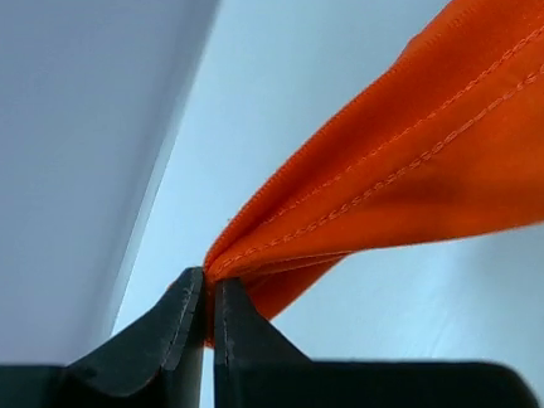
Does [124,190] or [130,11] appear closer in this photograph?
[130,11]

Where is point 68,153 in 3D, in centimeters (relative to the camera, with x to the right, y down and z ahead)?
(-23.0, -5.8, 54.2)

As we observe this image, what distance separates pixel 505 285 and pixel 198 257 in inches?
13.76

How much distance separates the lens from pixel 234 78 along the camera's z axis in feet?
2.063

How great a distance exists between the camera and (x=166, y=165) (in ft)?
2.186

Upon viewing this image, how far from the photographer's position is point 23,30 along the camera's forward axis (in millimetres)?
444

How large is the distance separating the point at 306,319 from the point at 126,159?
11.91 inches

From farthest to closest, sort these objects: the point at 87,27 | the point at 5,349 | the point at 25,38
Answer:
the point at 5,349 → the point at 87,27 → the point at 25,38

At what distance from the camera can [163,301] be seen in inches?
4.34

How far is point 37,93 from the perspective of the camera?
0.480 meters

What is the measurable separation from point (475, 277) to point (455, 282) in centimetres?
1.8

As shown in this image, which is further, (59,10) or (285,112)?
(285,112)

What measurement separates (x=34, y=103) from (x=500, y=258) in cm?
47.1

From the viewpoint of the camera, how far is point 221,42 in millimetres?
643

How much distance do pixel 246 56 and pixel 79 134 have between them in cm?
22.7

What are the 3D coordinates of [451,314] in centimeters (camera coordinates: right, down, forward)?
(17.1, 10.6, 48.1)

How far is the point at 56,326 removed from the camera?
0.630m

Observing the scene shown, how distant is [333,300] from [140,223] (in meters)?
0.299

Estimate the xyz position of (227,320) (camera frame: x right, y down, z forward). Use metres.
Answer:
(-0.009, 0.023, 0.097)

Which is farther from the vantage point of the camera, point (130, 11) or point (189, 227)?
point (189, 227)

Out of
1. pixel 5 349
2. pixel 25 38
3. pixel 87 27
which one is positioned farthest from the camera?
pixel 5 349

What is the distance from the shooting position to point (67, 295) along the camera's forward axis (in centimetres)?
62.7

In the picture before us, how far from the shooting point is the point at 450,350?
0.474 metres
